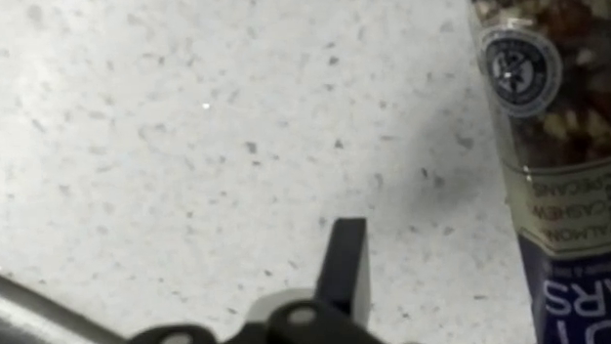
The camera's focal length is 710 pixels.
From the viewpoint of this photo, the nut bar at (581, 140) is 14 centimeters away.
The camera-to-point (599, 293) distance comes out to 16 centimeters.
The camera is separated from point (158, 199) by 19 centimeters.
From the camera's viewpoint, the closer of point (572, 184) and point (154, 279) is point (572, 184).
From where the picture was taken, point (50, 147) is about 19 centimeters away.
